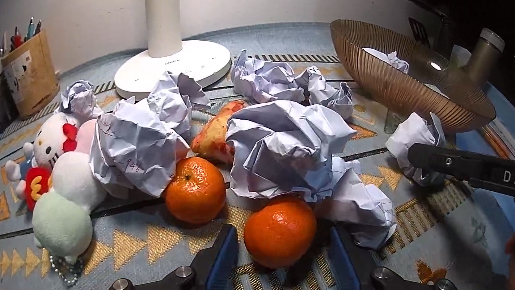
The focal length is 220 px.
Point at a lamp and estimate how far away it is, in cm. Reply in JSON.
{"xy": [200, 59], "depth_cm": 23.7}
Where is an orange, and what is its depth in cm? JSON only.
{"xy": [279, 233], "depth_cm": 9.8}
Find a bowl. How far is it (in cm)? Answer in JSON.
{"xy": [464, 109], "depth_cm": 15.1}
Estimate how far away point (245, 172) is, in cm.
10.7
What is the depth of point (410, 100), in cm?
18.0
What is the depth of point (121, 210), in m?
0.124
